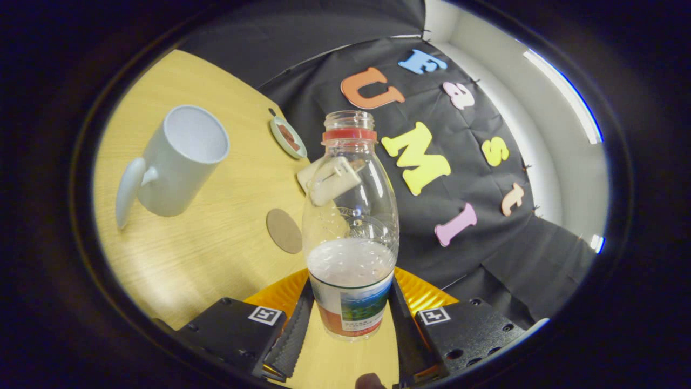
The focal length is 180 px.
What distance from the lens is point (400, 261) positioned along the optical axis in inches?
34.05

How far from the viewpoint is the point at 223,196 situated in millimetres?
251

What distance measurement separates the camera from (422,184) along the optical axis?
32.97 inches

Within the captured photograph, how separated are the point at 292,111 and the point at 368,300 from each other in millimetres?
972

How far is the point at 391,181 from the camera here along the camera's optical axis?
82.9 centimetres

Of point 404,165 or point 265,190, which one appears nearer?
point 265,190

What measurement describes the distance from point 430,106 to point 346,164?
3.441ft

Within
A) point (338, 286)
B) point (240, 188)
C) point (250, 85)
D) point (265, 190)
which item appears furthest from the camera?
point (250, 85)

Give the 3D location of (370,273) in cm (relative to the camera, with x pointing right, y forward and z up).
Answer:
(1.1, 9.5, -4.8)

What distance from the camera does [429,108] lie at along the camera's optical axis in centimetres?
81.3

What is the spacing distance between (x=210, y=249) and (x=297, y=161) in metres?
0.539

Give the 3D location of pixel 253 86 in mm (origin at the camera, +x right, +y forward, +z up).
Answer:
(-586, 719, 793)

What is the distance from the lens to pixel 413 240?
0.854 m

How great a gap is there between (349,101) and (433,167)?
594 mm

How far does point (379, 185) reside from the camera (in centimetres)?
9.7

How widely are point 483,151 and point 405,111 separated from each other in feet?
1.874

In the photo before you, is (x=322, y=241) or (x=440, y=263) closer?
(x=322, y=241)

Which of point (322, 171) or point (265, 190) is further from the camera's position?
point (265, 190)

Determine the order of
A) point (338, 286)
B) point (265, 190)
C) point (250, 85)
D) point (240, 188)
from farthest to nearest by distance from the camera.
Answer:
point (250, 85), point (265, 190), point (240, 188), point (338, 286)

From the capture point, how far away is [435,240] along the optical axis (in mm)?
857

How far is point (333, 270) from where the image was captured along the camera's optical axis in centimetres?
9.4

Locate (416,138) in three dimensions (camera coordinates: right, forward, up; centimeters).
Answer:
(33.9, 82.3, 37.4)

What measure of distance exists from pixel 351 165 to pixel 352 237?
45mm
